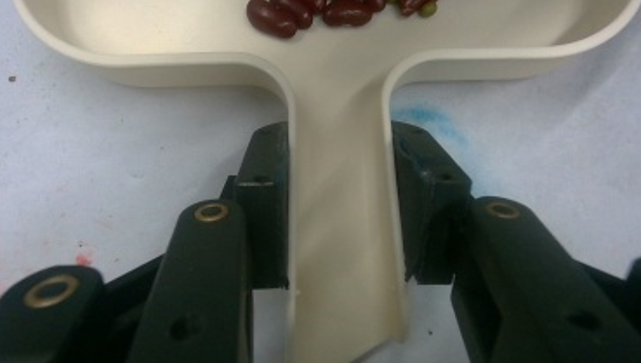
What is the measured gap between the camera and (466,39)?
109 millimetres

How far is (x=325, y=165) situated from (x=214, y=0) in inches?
2.34

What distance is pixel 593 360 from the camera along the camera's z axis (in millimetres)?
41

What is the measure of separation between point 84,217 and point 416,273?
0.096 m

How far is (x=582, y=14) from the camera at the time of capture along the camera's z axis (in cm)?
10.7

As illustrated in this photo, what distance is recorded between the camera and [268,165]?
0.076 meters

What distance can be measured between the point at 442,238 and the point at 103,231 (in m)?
0.095

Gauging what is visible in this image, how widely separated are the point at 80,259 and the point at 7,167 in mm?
38

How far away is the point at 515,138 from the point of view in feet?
0.376

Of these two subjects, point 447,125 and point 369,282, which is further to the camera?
point 447,125

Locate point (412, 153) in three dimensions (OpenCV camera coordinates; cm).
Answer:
(2.0, -0.6, 8.2)

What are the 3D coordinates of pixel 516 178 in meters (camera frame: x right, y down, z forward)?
(0.059, -0.001, 0.112)

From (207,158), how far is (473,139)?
81 mm

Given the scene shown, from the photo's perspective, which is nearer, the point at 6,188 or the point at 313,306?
the point at 313,306

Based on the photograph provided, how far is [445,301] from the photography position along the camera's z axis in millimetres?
106

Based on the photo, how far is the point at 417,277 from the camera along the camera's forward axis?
78 millimetres

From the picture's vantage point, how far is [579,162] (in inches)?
4.46

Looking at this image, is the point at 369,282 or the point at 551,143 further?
the point at 551,143

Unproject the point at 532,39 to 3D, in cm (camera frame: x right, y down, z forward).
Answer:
(6.1, -4.1, 10.8)

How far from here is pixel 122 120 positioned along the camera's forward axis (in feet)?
0.380

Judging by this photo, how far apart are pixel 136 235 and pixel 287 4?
0.079m
